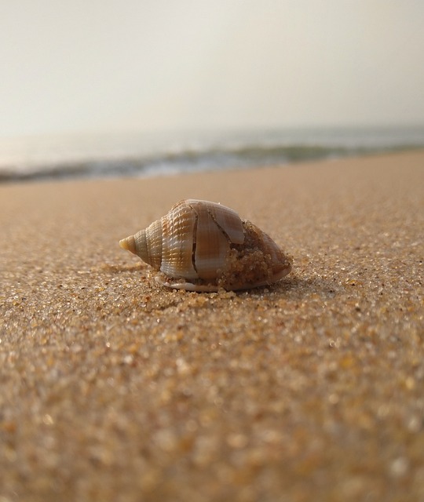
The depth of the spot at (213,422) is 7cm.
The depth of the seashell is 10cm.
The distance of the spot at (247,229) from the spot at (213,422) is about 4cm.
